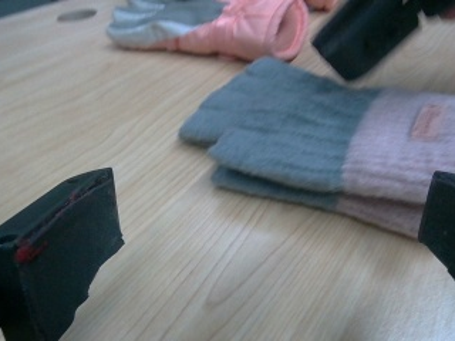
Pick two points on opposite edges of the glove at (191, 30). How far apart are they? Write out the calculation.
True size ≈ 19.0 cm
Opposite edges: (107, 30), (306, 30)
Size in pixels = 306 - 107 = 199 px
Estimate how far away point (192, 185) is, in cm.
16.9
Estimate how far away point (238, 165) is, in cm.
15.3
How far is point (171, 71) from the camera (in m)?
0.27
